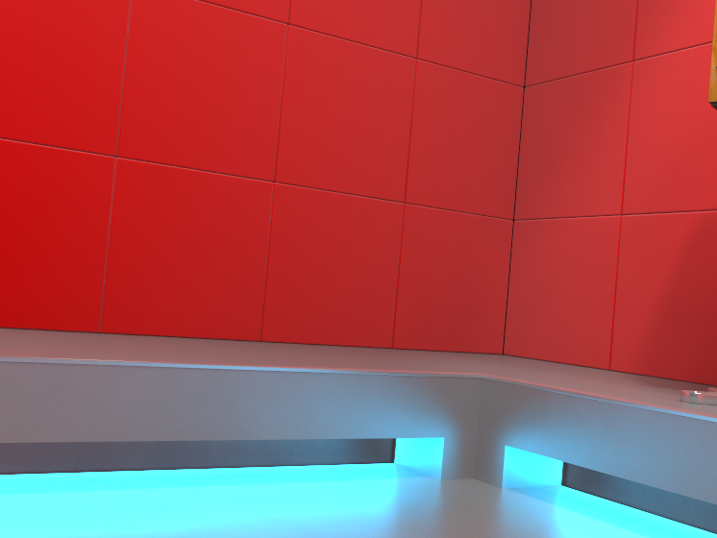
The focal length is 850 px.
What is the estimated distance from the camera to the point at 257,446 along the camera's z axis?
1.97 m

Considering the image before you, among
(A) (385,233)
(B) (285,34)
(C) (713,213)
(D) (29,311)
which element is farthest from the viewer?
(A) (385,233)

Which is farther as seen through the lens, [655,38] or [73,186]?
[655,38]

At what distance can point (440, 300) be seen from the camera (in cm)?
301

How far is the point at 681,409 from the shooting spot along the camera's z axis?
1.61m

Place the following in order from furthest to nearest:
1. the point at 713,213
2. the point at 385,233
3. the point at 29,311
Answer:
the point at 385,233
the point at 713,213
the point at 29,311

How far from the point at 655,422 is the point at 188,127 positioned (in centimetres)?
154

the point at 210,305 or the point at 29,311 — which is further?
the point at 210,305

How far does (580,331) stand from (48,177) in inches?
68.7

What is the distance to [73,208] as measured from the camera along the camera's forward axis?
2.32 m

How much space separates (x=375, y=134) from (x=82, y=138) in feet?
3.20

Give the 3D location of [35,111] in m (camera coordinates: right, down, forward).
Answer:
(-0.87, -0.42, 2.27)

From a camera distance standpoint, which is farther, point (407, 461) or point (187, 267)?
point (187, 267)

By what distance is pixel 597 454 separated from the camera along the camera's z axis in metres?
1.76

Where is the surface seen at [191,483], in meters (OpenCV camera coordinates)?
(-0.34, 0.44, 1.74)

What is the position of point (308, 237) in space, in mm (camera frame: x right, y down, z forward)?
(-162, -100, 2722)

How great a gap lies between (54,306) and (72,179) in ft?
1.16

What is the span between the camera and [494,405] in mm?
2025

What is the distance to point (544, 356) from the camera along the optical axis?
118 inches

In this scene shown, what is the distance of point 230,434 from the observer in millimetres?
1719

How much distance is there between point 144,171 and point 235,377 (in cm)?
94

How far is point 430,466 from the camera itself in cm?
205

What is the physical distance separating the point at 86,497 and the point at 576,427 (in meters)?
1.00
